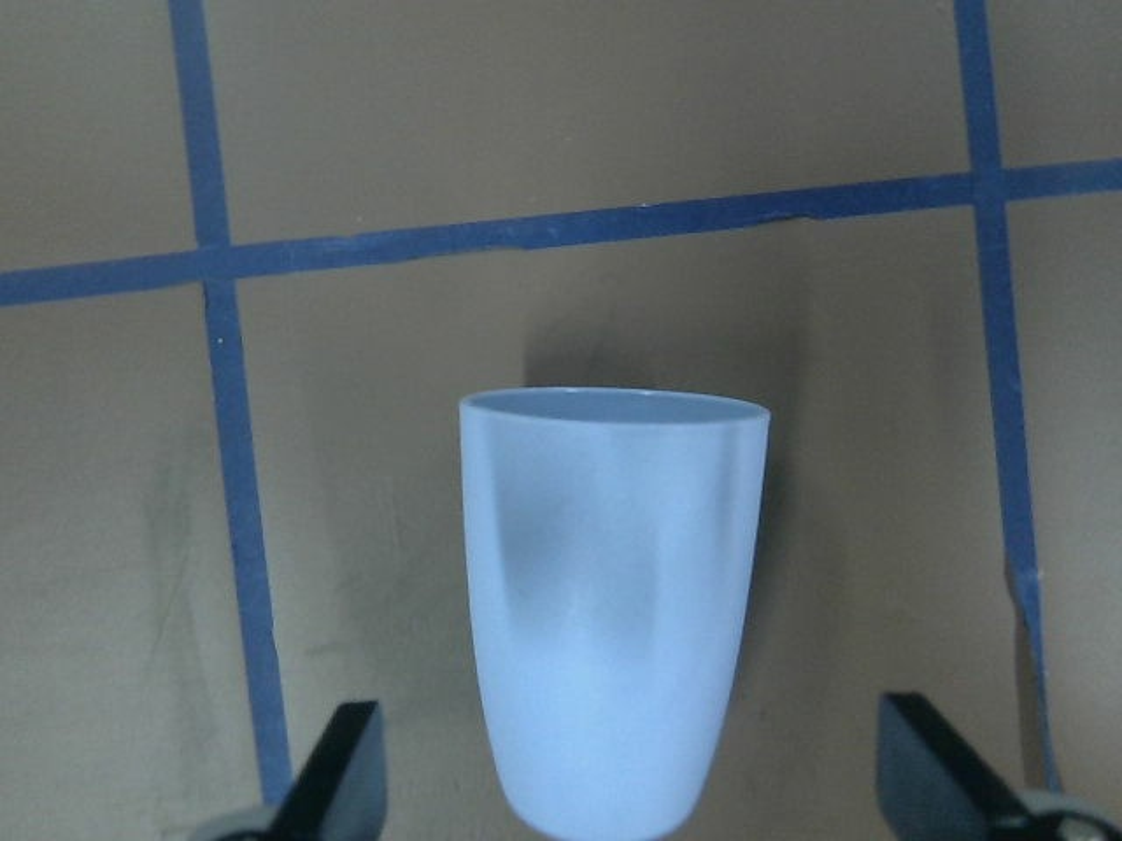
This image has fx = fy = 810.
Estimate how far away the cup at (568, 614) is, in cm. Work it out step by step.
Actual size ~ 6.9 cm
Endpoints: (470, 614), (745, 614)
Apparent size = 745 - 470 = 275 px
Depth = focal length * actual size / apparent size = 810 * 6.9 / 275 = 20.3 cm
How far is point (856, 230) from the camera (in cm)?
24.9
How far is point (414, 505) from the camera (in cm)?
24.8
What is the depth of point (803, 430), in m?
0.25
